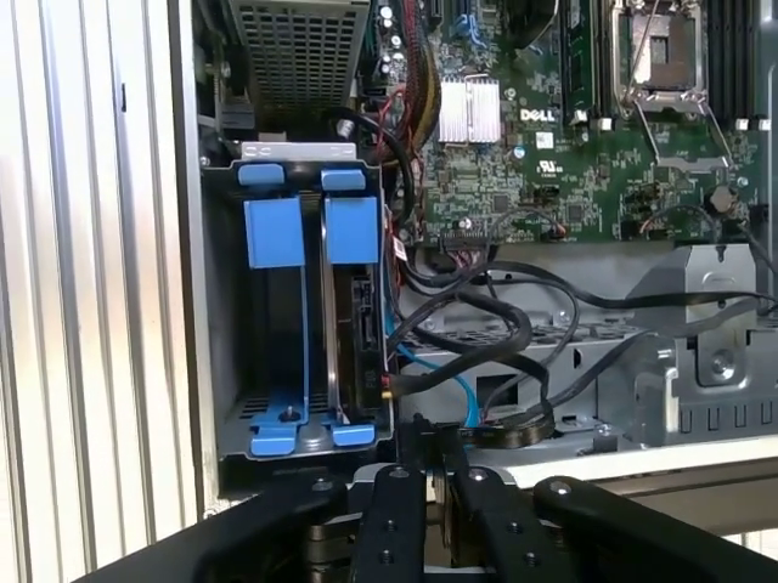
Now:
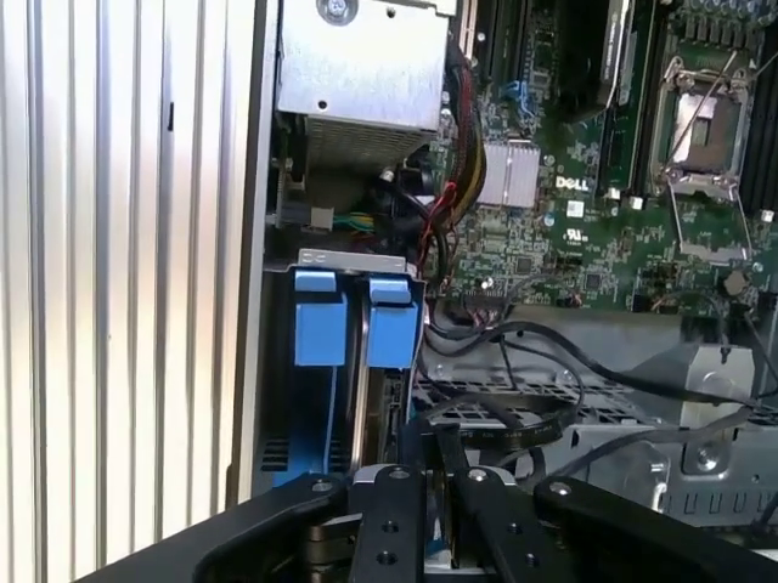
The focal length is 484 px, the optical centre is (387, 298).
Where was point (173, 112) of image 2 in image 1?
[125, 92]
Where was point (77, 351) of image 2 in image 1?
[46, 343]
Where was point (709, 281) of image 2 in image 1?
[695, 201]
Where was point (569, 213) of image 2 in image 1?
[539, 145]
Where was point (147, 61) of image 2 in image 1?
[93, 40]
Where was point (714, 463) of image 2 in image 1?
[731, 371]
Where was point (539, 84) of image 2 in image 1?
[488, 20]
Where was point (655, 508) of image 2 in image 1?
[670, 397]
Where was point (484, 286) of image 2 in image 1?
[462, 226]
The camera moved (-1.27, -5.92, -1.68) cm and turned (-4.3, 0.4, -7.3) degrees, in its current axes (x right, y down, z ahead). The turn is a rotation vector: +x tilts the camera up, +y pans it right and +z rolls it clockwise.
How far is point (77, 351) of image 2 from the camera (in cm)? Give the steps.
Match in image 1: (46, 343)
Lens distortion: small
With the camera's turn undone = (46, 343) rotated by (4.3, -0.4, 7.3) degrees = (41, 263)
Shift in y = 263 − 351 = -88 px
Pixels from centre = 263 − 298 = -35 px
Depth = (focal length × move down − pixels from centre × move ahead) / shift = (484 × (-5.92) − (-35) × (-1.68)) / (-88) = (-2865.28 − 58.8) / (-88) = -2924.08 / (-88) = 33.2 cm
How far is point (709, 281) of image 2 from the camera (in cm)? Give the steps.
Match in image 1: (695, 201)
Lens distortion: small
With the camera's turn undone = (695, 201) rotated by (4.3, -0.4, 7.3) degrees = (707, 204)
Shift in y = 204 − 281 = -77 px
Pixels from centre = 204 − 298 = -94 px
Depth = (focal length × move down − pixels from centre × move ahead) / shift = (484 × (-5.92) − (-94) × (-1.68)) / (-77) = (-2865.28 − 157.92) / (-77) = -3023.2 / (-77) = 39.3 cm
